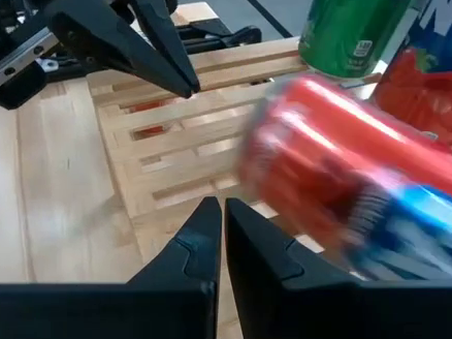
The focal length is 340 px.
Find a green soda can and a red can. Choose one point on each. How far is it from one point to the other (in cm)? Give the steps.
Green soda can: at (360, 4), depth ≈ 22.3 cm
Red can: at (324, 143), depth ≈ 13.8 cm
Offset in the image plane ≈ 11.2 cm
Depth offset = 22.3 - 13.8 = 8.5 cm
Straight-line distance = √(offset in the image plane² + depth offset²) = √(11.2² + 8.5²) = 14.1 cm
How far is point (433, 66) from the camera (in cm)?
18.4
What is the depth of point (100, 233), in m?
0.36
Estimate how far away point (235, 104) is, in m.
0.25
